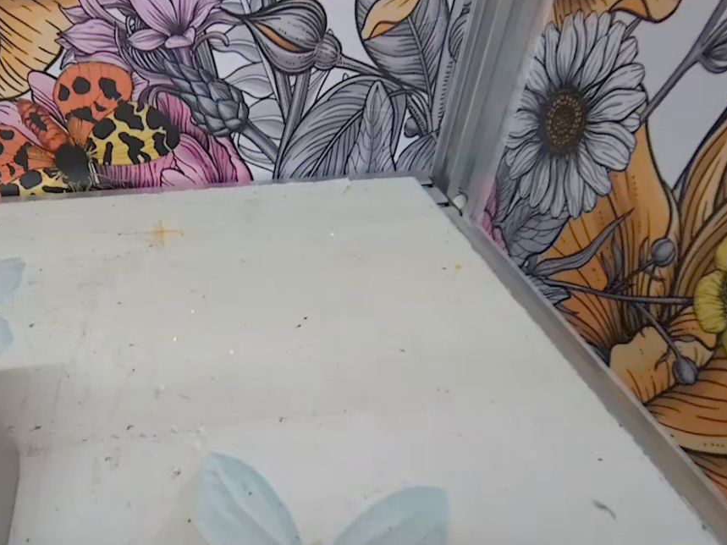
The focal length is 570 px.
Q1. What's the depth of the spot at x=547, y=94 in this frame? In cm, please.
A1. 45.7 centimetres.

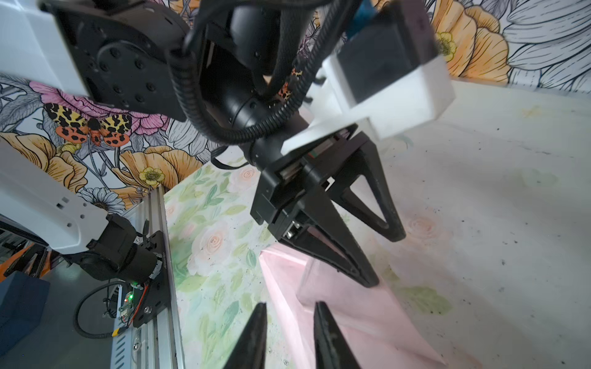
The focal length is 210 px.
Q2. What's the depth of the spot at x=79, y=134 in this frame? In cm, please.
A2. 51.3 centimetres.

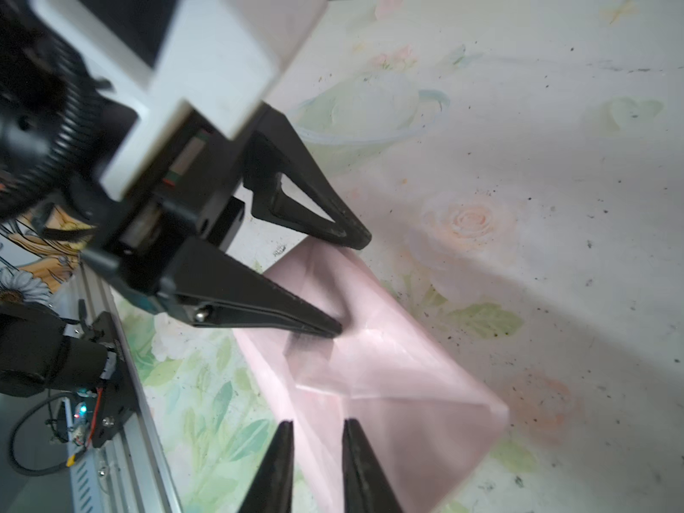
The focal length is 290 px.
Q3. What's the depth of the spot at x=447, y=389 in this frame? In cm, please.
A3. 11.1 centimetres.

